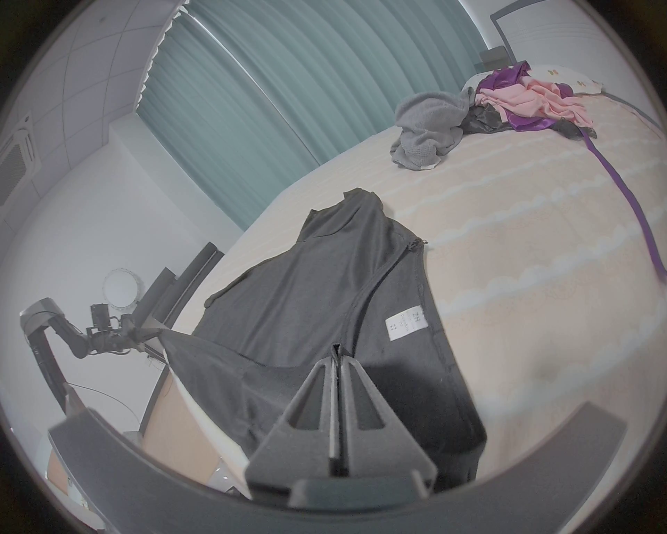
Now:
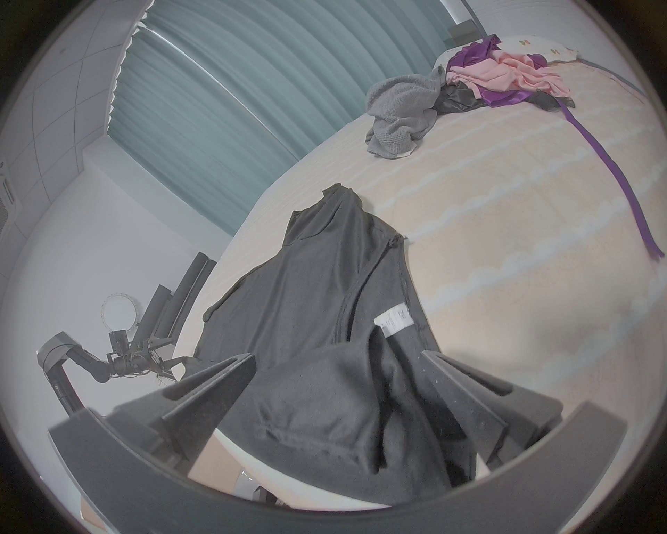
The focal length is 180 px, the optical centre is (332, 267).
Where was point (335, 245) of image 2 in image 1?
[351, 244]
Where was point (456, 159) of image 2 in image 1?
[479, 175]
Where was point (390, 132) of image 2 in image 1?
[417, 143]
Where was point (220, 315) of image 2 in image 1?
[222, 303]
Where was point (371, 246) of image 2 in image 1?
[389, 249]
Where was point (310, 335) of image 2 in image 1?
[316, 330]
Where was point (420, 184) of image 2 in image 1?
[442, 195]
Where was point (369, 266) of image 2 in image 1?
[385, 267]
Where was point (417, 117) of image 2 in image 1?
[443, 133]
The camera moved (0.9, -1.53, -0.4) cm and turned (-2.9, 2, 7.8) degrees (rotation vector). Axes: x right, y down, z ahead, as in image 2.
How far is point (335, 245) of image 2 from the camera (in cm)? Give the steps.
In image 1: (351, 244)
Lens distortion: small
Without the rotation = (351, 244) rotated by (2.9, -2, -7.8) degrees = (341, 233)
Parallax in y = 233 − 245 = -12 px
Pixels from centre = 233 − 267 = -34 px
Depth = (focal length × move down − pixels from centre × move ahead) ÷ parallax = (180 × (-1.53) − (-34) × (-0.4)) ÷ (-12) = (-275.4 − 13.6) ÷ (-12) = -289 ÷ (-12) = 24.1 cm
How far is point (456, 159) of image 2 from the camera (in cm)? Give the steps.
In image 1: (479, 175)
Lens distortion: too large to triangulate
Estimated depth ≈ 19.1 cm
